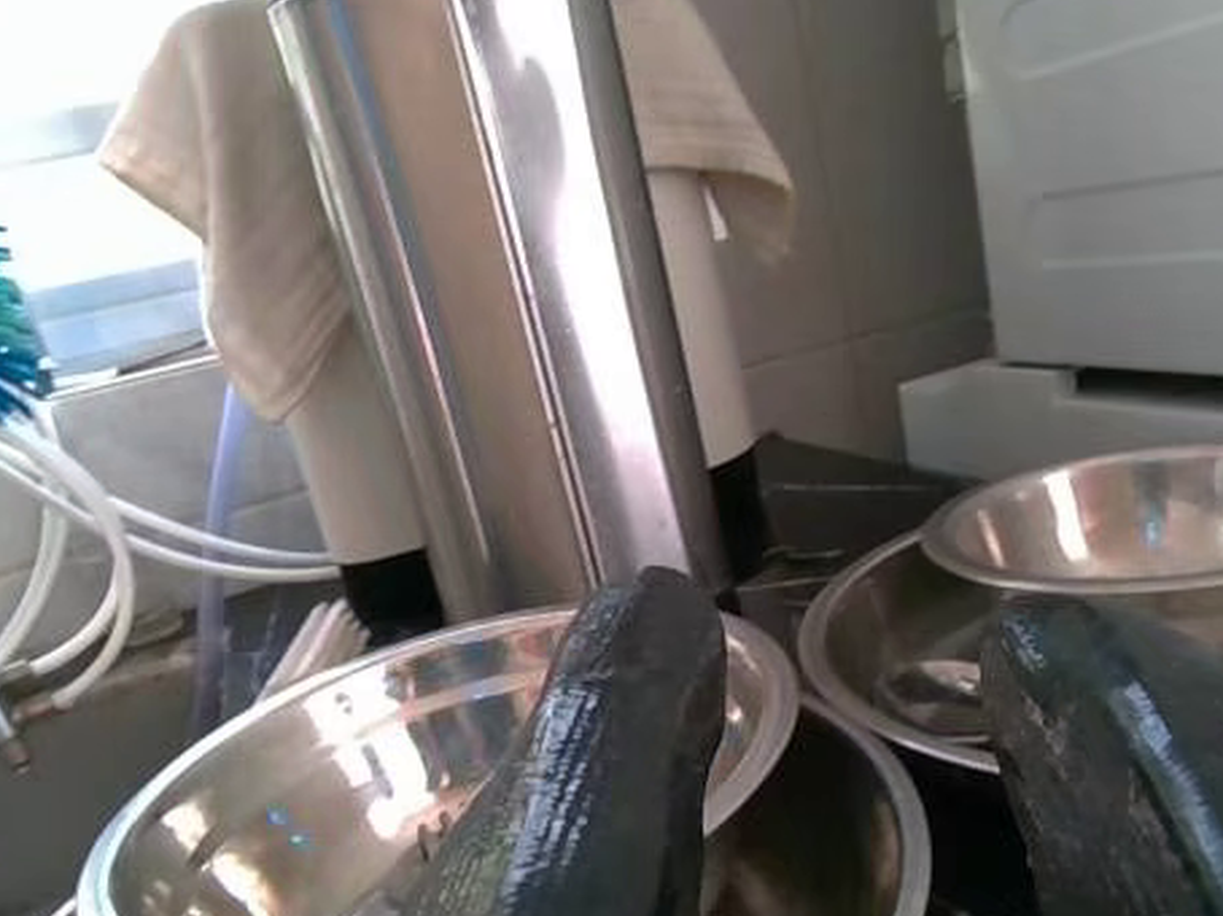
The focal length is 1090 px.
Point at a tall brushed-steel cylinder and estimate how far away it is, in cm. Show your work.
Location: (461, 87)
Edges: (361, 317), (658, 254)
Apparent span = √((658 − 361)² + (317 − 254)²) = 304 px
Actual span ≈ 10.3 cm
Depth = focal length × actual span / apparent span = 1090 × 10.3 / 304 = 36.9 cm
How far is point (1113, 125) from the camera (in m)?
0.455
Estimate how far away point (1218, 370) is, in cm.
44.5
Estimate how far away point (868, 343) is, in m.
0.702
